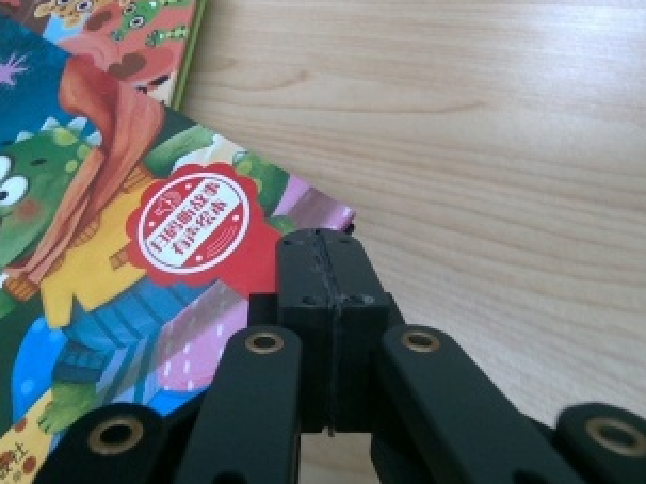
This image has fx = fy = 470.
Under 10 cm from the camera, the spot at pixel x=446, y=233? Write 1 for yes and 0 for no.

0

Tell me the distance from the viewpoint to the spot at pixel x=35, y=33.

approximately 17.7 cm

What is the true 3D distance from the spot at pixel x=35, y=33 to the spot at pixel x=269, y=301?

approximately 17.2 cm

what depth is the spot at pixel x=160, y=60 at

approximately 16.7 cm

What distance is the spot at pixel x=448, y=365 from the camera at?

approximately 6.8 cm

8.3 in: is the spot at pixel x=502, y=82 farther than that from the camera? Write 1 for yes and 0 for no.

0

